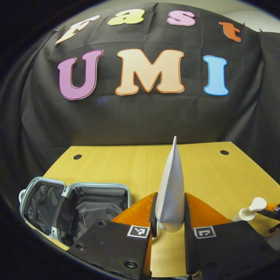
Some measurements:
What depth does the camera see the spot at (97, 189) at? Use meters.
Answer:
The depth of the spot at (97, 189) is 0.358 m.
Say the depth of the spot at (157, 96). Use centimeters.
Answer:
Relative to the camera, the spot at (157, 96) sits at a depth of 59.0 cm.
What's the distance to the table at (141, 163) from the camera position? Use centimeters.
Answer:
Measured from the camera, the table at (141, 163) is 57.0 cm away.
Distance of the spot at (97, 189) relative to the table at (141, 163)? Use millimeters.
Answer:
Going straight from the table at (141, 163) to the spot at (97, 189) covers 264 mm.
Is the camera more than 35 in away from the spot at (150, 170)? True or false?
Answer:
false
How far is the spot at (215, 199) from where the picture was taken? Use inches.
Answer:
The spot at (215, 199) lies at roughly 12.1 in from the camera.
